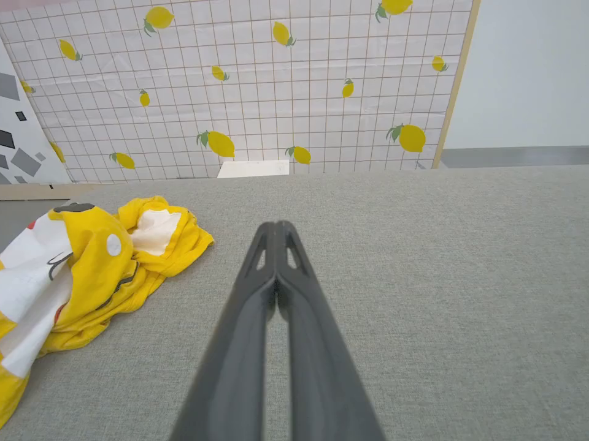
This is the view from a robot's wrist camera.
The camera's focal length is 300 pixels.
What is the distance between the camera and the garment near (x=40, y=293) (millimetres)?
196 millimetres
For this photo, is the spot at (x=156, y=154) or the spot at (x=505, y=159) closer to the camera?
the spot at (x=156, y=154)
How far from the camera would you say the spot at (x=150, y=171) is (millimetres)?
968 millimetres
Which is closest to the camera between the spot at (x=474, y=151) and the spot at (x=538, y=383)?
the spot at (x=538, y=383)
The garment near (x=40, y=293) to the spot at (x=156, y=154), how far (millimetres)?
826 millimetres
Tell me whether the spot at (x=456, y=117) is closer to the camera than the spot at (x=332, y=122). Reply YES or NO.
NO
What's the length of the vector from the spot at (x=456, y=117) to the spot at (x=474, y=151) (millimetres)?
171 millimetres
